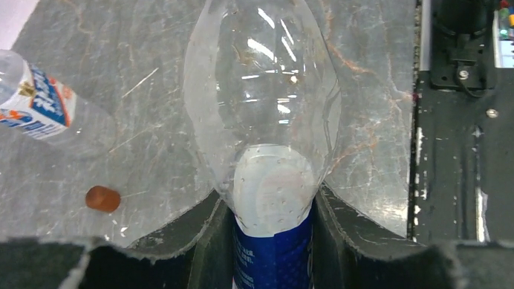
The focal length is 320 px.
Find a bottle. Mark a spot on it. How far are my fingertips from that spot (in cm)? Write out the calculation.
Where the fingertips would meet: at (274, 180), depth ~ 14.9 cm
Bottle: at (10, 93), depth ~ 31.7 cm
Ahead = object depth - fingertip depth = 31.7 - 14.9 = 16.8 cm
Right of the fingertips ~ -26.6 cm
Down from the fingertips ~ -6.6 cm
Total distance = sqrt(ahead**2 + right**2 + down**2) = sqrt(16.8**2 + (-26.6)**2 + (-6.6)**2) = 32.1 cm
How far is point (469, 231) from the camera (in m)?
0.315
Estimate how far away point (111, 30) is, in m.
0.549
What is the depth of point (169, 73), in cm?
48.2
